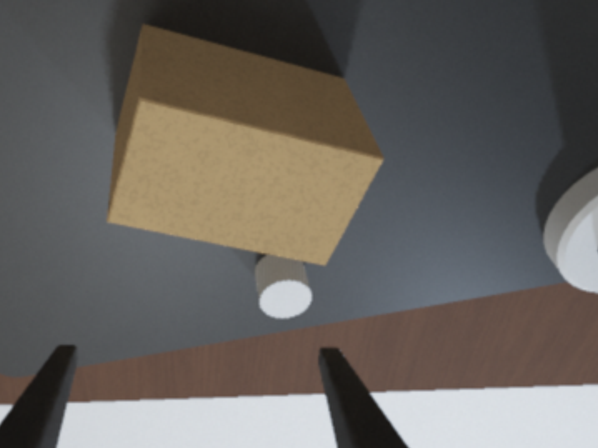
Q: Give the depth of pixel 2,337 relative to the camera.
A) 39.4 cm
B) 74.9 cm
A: A
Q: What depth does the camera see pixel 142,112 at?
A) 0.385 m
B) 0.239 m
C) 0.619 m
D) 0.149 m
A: B
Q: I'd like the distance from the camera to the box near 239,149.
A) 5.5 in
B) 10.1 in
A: B
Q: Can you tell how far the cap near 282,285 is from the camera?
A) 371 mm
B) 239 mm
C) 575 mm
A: A
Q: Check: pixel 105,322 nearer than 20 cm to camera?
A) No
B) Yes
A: A
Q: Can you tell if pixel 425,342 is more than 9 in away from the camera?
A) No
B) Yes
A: B
